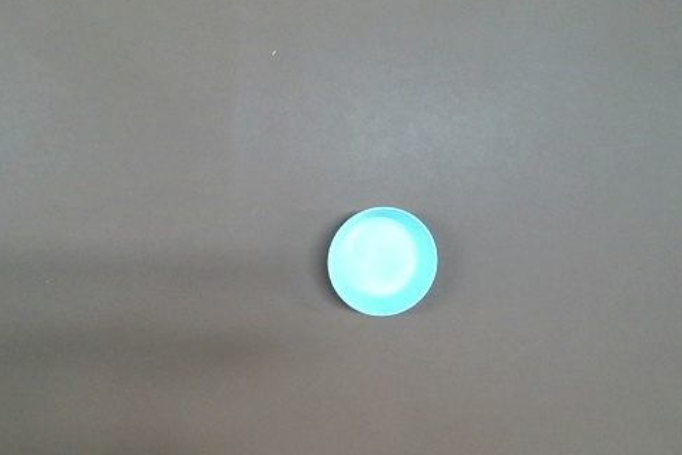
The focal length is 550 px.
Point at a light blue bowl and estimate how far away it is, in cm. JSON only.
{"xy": [381, 258], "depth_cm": 63.8}
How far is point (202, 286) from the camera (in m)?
0.648
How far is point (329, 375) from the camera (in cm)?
67.1
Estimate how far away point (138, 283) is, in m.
0.647
